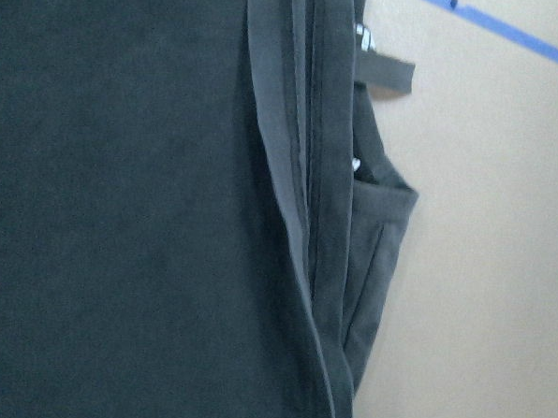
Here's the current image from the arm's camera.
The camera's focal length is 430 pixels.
Operator: How far from the camera would you say the surface at (x=305, y=340) is? In cm, please. Reply in plain English.
Robot: Looks like 19.9 centimetres.
Operator: Please tell me the depth of the surface at (x=396, y=185) as seen from the camera. In cm, please. Reply in plain English.
Robot: Looks like 22.5 centimetres.
Operator: Please compute the straight-line distance between the surface at (x=396, y=185) and the surface at (x=223, y=115). In cm, please. Reply in plain English.
Robot: Around 9.6 centimetres, point to point.
Operator: How far back from the lens is the surface at (x=417, y=165)? In cm, please. Reply in plain English.
Robot: 24.0 centimetres.
Operator: What distance separates the surface at (x=34, y=25) from the camera? In cm, please. Reply in plain English.
Robot: Estimated at 19.1 centimetres.
